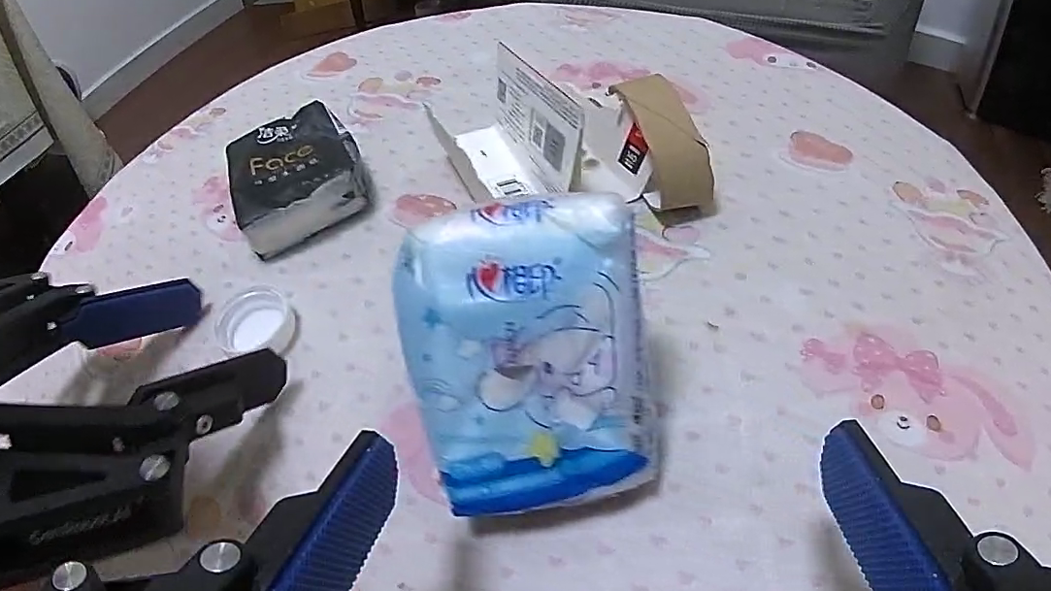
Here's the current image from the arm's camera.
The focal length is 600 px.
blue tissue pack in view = 1
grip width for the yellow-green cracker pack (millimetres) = not in this picture
